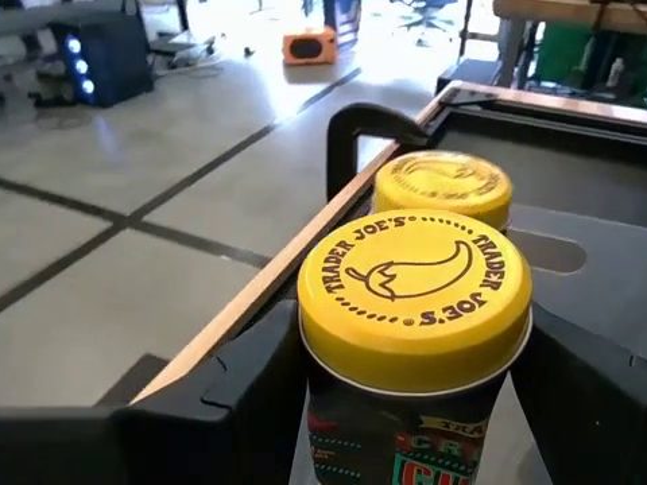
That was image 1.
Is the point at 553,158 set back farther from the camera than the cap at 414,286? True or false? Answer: true
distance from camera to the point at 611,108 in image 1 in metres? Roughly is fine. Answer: about 0.5 m
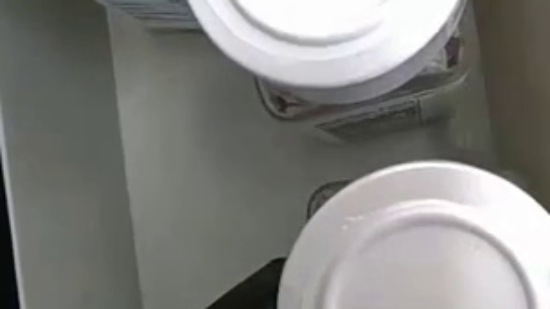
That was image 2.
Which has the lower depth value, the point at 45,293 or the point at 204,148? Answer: the point at 45,293
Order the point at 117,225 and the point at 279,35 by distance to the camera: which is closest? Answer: the point at 279,35
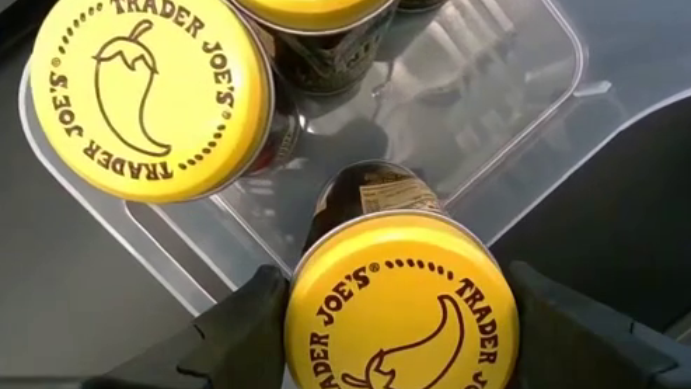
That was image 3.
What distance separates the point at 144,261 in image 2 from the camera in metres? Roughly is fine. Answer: about 0.2 m
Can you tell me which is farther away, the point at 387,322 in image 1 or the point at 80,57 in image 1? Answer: the point at 80,57 in image 1
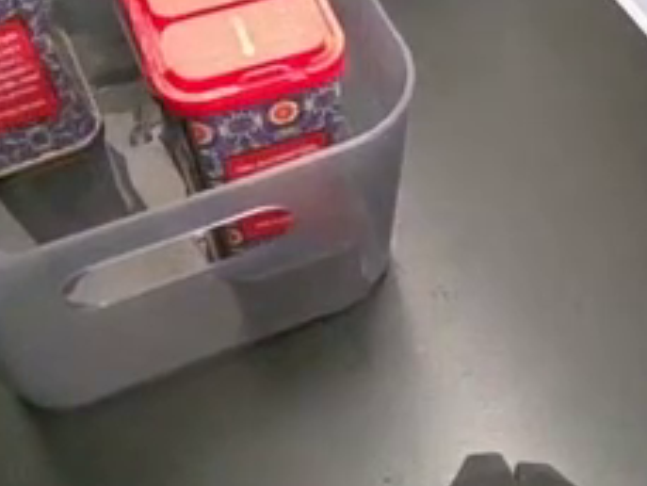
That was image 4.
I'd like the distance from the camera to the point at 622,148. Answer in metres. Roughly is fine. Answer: about 0.3 m
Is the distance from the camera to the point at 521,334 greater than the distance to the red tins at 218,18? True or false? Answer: true
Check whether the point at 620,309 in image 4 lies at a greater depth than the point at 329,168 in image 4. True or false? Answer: true
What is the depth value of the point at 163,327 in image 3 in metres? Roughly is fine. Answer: about 0.2 m
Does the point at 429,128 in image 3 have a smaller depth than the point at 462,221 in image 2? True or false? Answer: false
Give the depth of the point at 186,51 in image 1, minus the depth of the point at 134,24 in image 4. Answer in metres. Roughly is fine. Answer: 3.3 m
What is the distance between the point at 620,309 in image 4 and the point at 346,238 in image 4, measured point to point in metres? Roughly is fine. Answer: about 0.1 m
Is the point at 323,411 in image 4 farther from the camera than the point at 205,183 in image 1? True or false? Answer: false
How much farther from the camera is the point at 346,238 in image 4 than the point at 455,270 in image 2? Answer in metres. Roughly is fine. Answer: 0.2 m
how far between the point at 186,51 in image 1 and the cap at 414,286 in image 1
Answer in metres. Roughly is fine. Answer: about 3.9 m
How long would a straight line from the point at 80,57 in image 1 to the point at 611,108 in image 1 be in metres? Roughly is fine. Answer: about 3.1 m
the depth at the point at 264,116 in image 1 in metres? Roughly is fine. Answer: about 2.7 m
